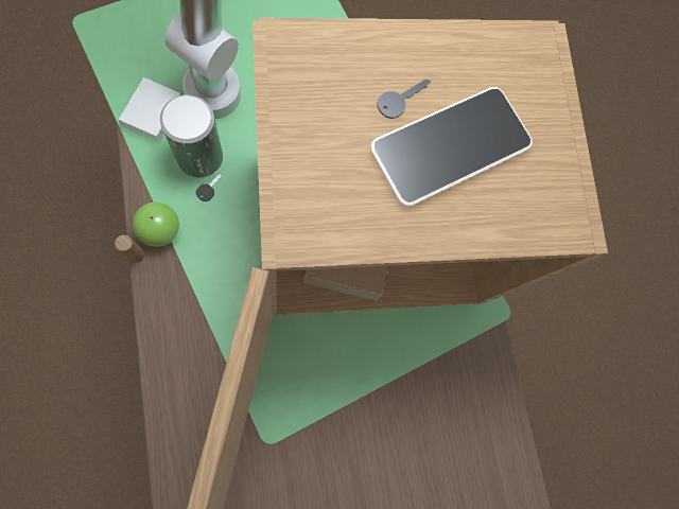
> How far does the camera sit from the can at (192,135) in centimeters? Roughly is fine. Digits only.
67
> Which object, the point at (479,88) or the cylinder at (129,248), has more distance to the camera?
cylinder at (129,248)
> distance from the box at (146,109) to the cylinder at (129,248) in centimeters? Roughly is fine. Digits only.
22
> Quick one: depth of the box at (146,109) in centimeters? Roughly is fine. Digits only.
78
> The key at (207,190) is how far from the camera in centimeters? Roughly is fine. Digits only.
78
